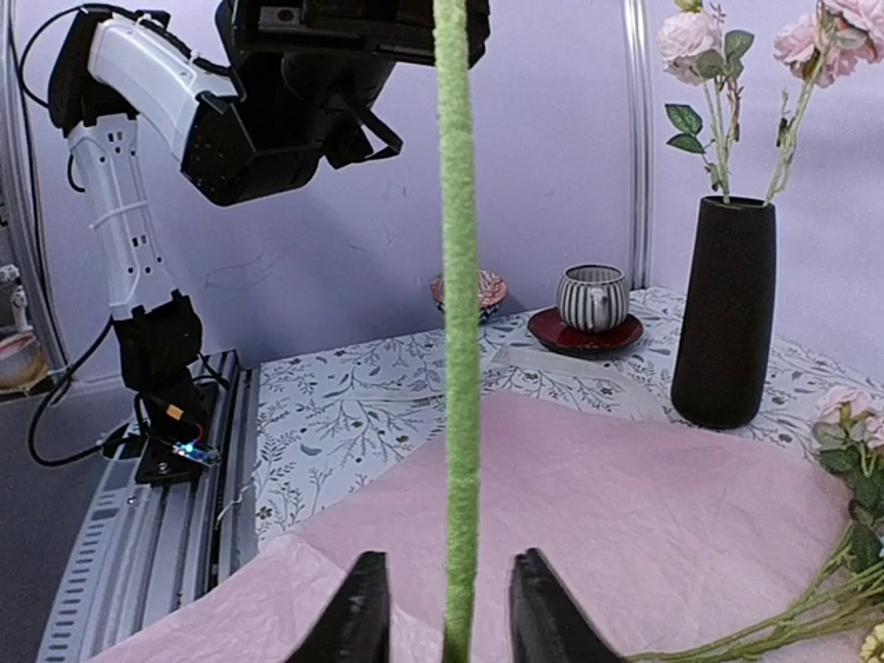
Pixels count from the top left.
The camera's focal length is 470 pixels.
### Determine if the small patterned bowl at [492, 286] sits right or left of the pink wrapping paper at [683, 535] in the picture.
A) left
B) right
A)

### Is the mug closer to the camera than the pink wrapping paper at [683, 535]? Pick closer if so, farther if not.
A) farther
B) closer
A)

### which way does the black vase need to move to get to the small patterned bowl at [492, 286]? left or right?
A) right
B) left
B)

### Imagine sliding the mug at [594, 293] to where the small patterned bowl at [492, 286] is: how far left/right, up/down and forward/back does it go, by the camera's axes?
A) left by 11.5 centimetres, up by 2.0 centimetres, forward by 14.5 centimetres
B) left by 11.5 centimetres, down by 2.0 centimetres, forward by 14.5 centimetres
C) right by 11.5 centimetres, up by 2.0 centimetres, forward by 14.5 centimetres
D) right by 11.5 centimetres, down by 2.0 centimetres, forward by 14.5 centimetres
A)

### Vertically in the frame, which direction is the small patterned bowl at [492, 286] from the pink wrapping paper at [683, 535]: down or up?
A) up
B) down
A)

